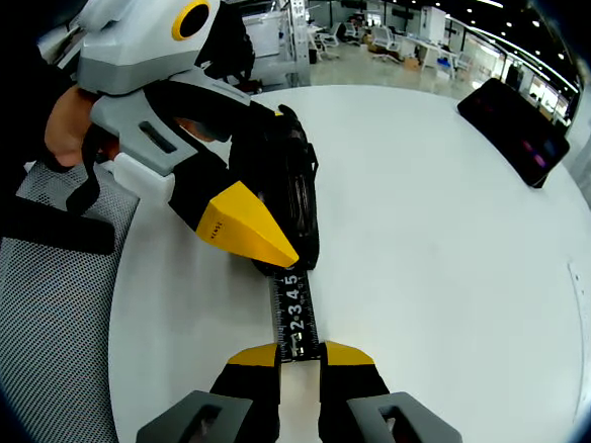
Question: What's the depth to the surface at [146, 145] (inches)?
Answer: About 3.0 in.

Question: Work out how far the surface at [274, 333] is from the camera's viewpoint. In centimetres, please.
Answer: 12.5 cm from the camera.

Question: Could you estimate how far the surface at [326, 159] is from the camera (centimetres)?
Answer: Looks like 21.1 cm.

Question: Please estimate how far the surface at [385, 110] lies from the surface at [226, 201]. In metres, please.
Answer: Straight line: 0.290 m.

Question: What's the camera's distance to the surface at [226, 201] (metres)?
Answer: About 0.099 m from the camera.

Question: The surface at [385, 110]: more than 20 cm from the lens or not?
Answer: Yes.

